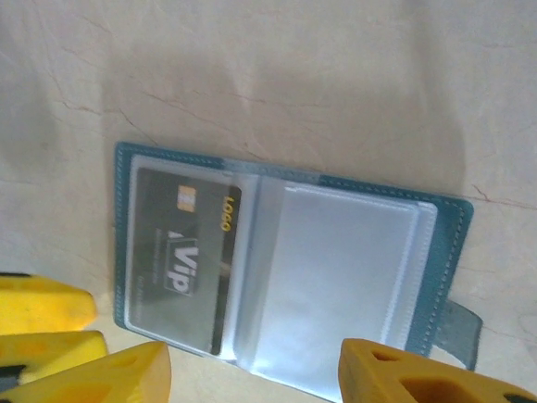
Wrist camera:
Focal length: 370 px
<question>If the gripper's fingertips can go 90 mm, is the card holder at (332,261) close enough to reach in a straight line? Answer in JSON.</question>
<answer>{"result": true}</answer>
<question>With the card holder at (332,261) as reference, answer right or left: where is the dark grey credit card at (184,226) in the image? Answer in JSON.</question>
<answer>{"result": "left"}</answer>
